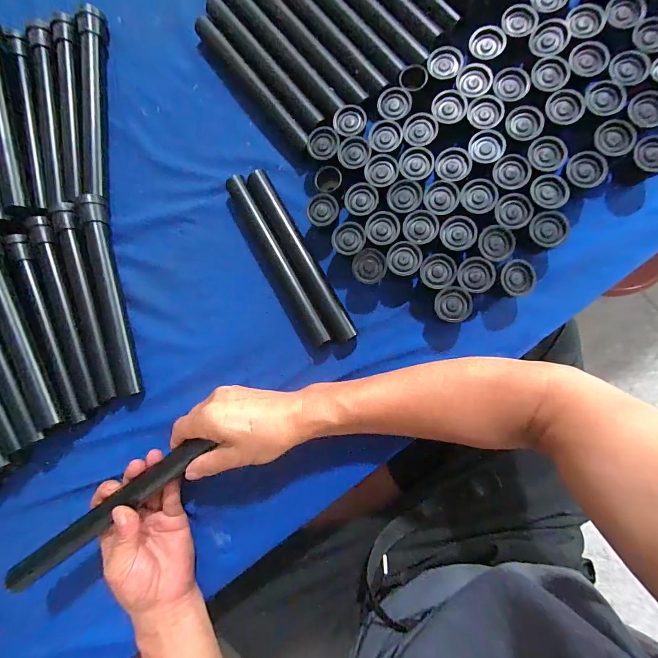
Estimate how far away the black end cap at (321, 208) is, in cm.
36.9
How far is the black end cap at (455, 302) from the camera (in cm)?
34.3
